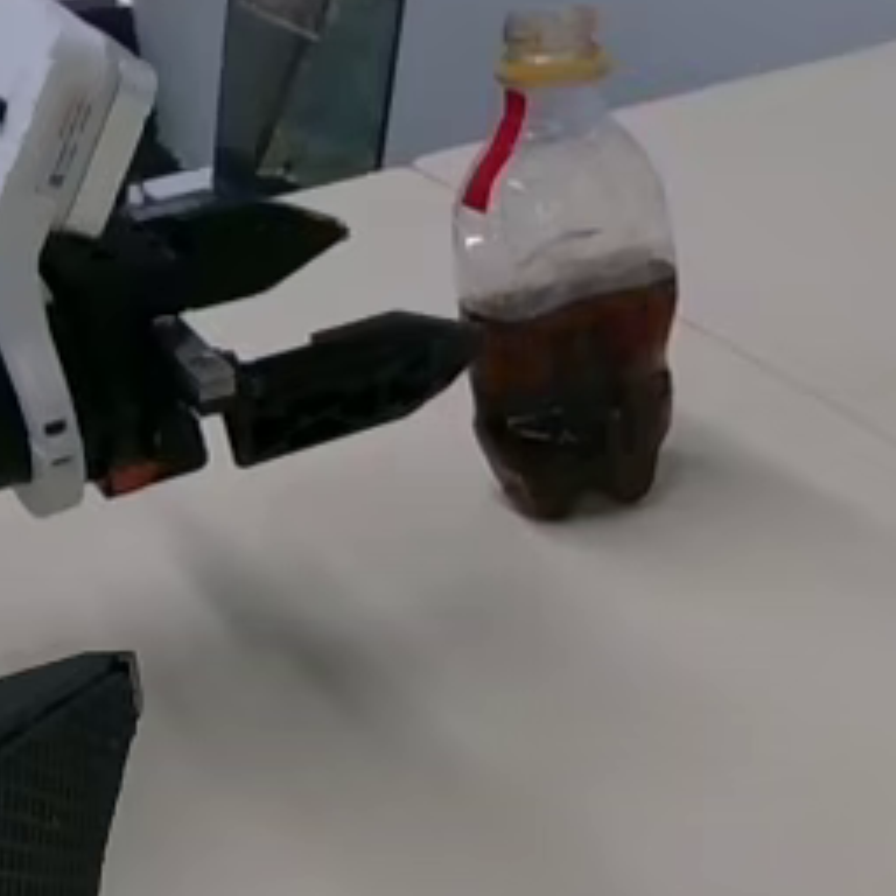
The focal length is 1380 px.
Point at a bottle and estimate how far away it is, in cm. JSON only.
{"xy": [561, 288], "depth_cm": 39.2}
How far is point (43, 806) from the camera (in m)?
0.08
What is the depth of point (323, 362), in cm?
34.8
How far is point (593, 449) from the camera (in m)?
0.42
